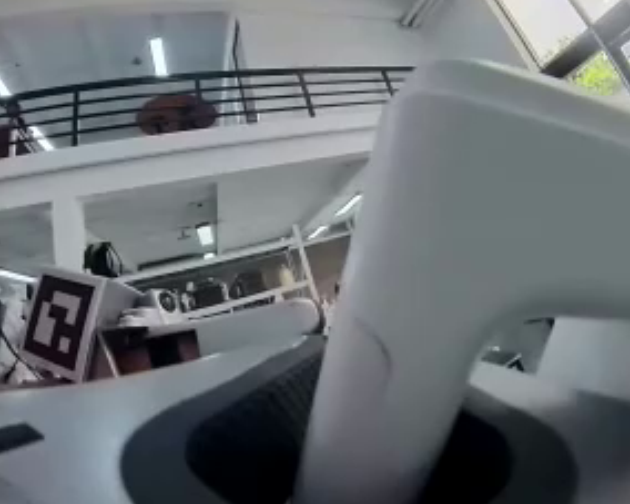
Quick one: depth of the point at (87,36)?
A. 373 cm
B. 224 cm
A
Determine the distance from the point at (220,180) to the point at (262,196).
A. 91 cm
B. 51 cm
A
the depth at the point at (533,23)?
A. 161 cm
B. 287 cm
B
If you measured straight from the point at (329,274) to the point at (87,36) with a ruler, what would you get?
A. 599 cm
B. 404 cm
A
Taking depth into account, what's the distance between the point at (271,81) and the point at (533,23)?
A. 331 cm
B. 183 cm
A
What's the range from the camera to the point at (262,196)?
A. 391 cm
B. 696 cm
A
